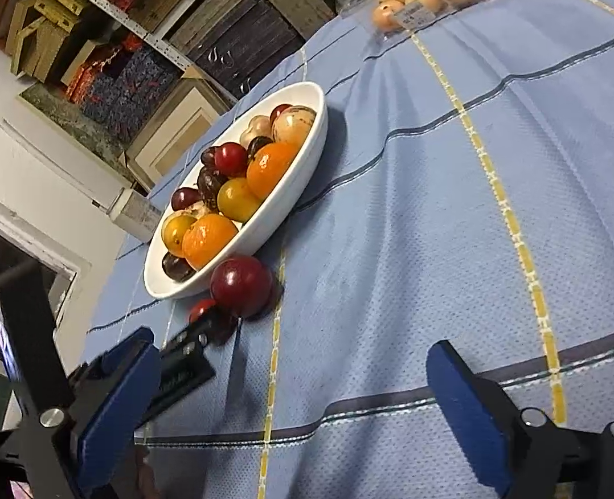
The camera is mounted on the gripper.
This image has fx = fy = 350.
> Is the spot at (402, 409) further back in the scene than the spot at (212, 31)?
no
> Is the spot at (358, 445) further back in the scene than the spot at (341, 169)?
no
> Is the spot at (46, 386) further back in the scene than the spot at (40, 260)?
no
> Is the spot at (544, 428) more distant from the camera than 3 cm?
yes
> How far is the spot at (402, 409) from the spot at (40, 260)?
165.8 cm
